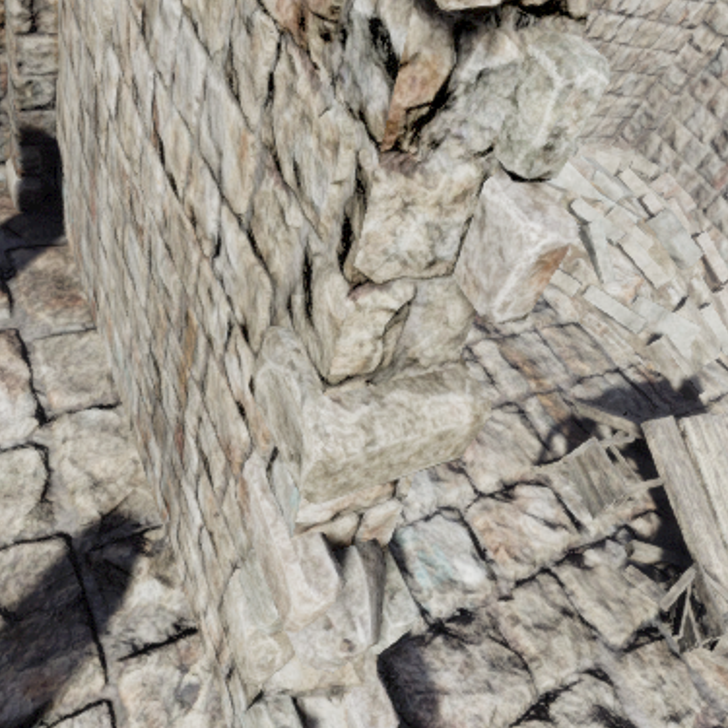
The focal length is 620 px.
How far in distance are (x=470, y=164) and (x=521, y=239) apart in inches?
10.8

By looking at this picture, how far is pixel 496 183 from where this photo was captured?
188cm

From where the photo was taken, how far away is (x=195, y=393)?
3.56m

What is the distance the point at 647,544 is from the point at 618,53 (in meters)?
7.29

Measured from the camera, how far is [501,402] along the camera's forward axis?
6.99 m

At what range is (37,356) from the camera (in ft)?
18.2

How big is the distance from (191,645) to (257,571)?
190 cm

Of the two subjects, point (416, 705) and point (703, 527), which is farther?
point (703, 527)

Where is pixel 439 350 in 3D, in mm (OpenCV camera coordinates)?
(296, -63, 2374)

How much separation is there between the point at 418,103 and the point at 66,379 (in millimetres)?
4797

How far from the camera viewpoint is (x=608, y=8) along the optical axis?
828 centimetres

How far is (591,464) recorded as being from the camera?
6.35 m

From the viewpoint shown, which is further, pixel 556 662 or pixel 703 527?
pixel 703 527

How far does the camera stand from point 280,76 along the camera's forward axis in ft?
6.57

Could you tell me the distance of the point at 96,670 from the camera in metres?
4.30

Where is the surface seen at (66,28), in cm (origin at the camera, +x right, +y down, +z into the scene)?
(-239, -273, 491)

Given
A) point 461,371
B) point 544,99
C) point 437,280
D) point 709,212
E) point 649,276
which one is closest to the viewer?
point 544,99

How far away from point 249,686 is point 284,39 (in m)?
3.39

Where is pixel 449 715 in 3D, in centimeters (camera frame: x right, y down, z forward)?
(65, 257, 480)

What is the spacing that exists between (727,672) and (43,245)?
7.60 metres

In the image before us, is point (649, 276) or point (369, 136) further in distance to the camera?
point (649, 276)

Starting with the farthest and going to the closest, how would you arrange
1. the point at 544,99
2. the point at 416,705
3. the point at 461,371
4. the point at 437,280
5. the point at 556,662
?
1. the point at 556,662
2. the point at 416,705
3. the point at 461,371
4. the point at 437,280
5. the point at 544,99

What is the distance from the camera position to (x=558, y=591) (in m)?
5.73
